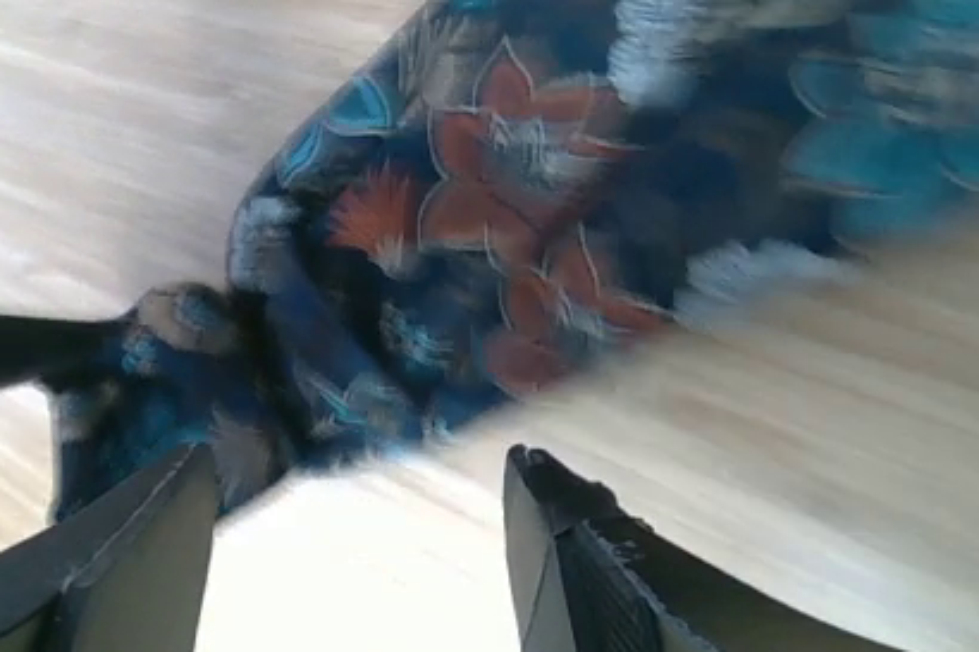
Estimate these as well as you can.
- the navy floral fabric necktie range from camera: 4.5 in
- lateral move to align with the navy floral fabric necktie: 2.1 in right
